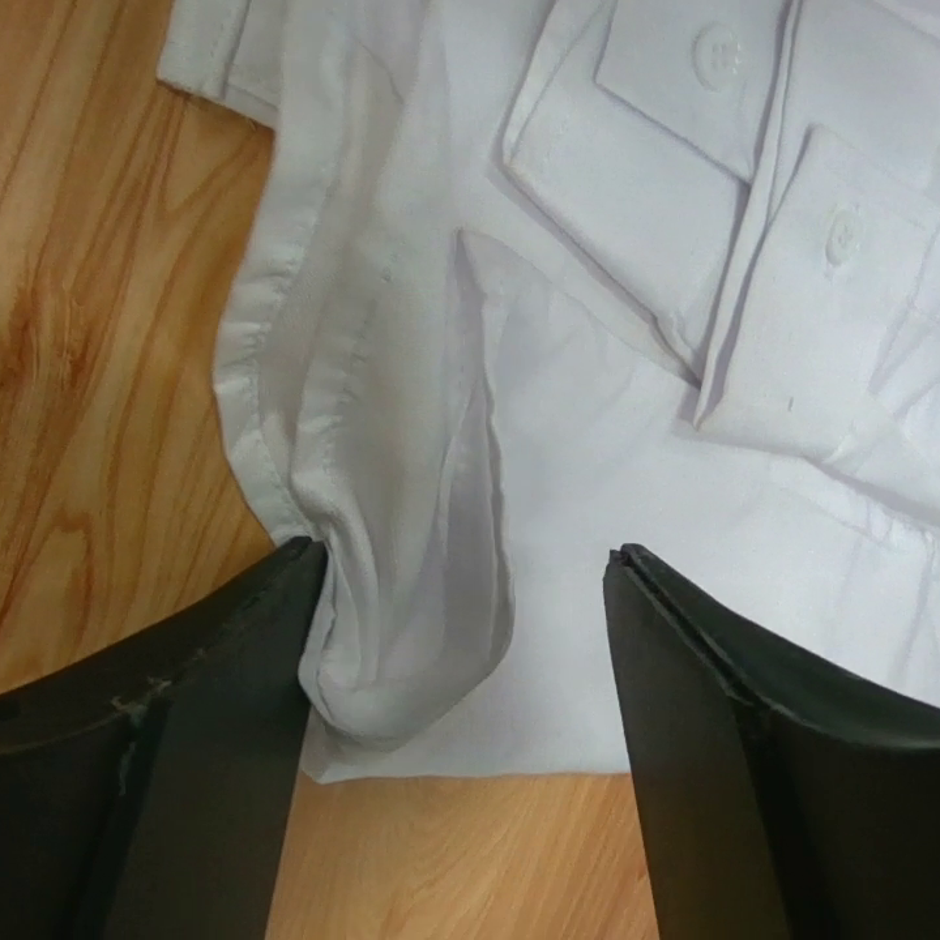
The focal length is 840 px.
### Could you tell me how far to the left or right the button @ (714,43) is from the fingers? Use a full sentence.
The arm's lateral step to align the jaws with the button @ (714,43) is 5.0 centimeters right.

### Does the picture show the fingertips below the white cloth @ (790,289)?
Yes.

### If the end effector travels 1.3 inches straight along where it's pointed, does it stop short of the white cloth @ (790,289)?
yes

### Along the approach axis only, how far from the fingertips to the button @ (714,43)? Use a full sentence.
The gripper's remaining advance to be level with the button @ (714,43) is 8.5 centimeters.

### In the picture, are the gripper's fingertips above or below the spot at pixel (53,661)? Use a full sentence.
In the picture, the gripper's fingertips are above the spot at pixel (53,661).

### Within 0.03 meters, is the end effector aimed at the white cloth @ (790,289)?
no

